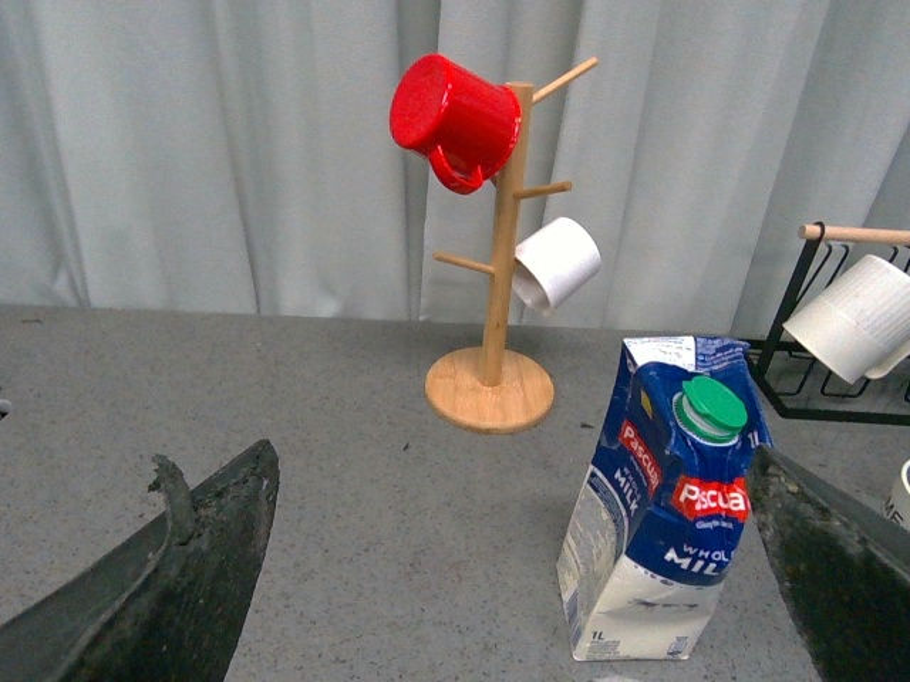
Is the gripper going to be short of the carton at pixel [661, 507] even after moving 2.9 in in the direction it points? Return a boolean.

True

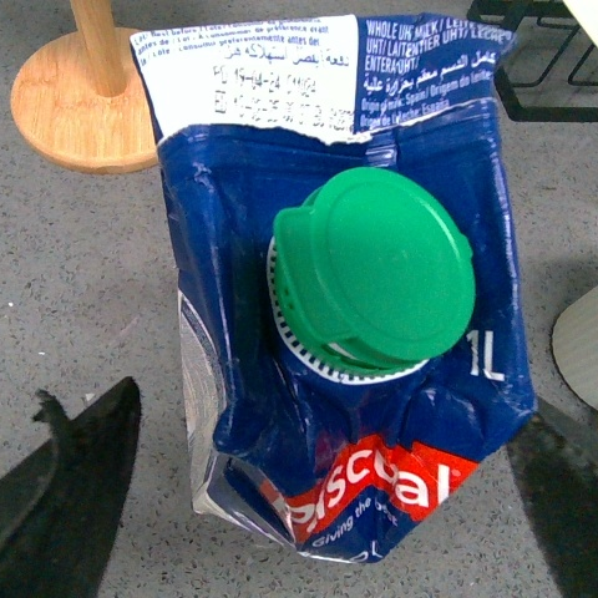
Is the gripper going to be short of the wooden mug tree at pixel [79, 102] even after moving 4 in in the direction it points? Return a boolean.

True

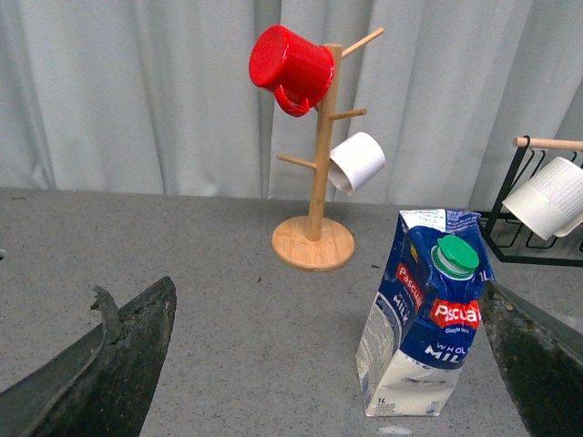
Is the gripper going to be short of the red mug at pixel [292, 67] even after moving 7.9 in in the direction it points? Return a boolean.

True

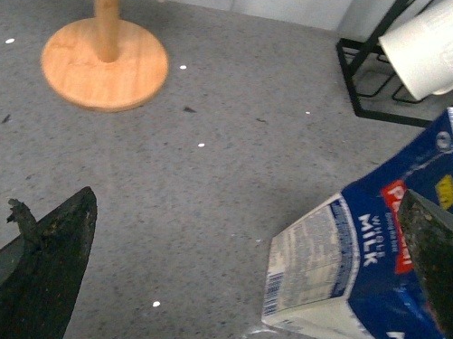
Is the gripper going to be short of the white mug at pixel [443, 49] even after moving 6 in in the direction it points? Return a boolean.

True

